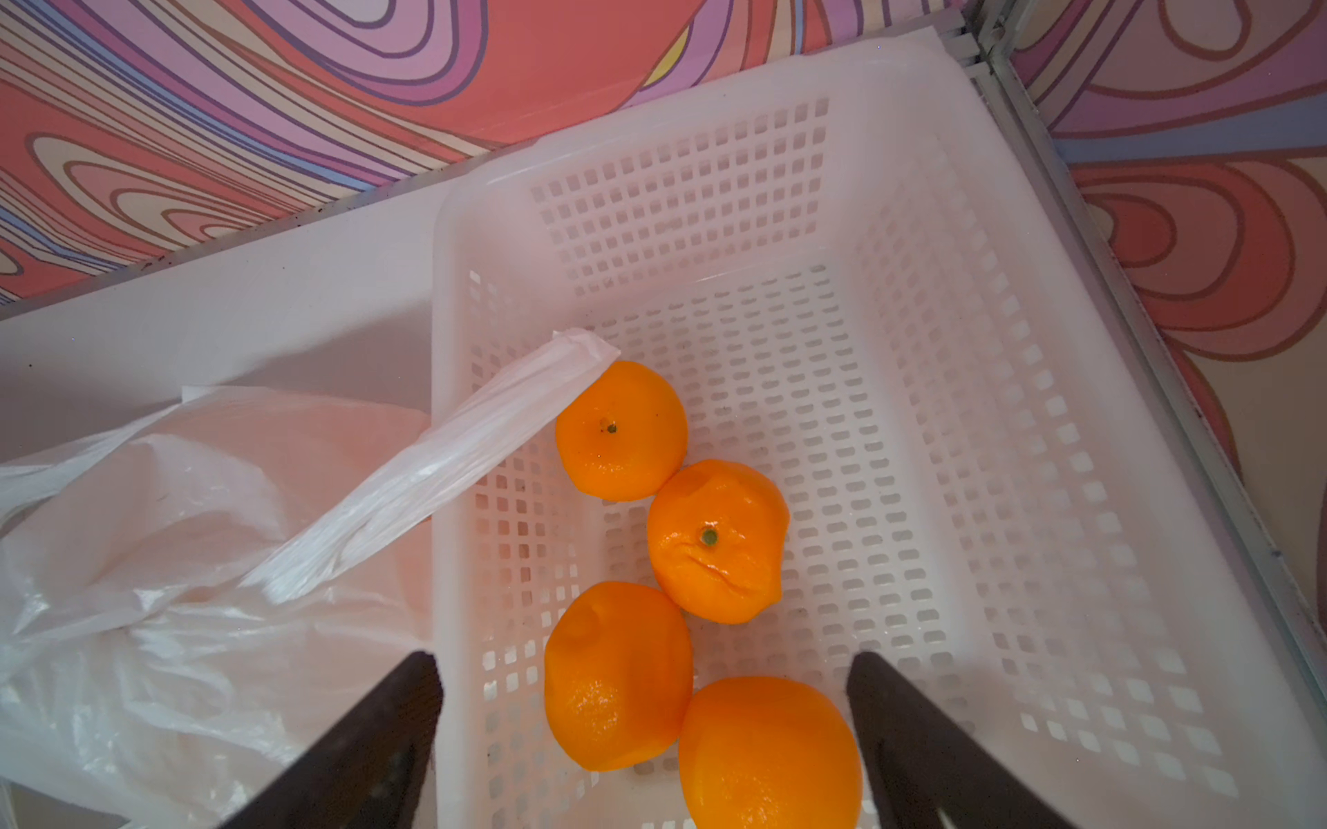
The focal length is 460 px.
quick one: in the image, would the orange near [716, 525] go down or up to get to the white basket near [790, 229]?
up
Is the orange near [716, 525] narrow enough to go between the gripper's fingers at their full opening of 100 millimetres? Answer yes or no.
yes
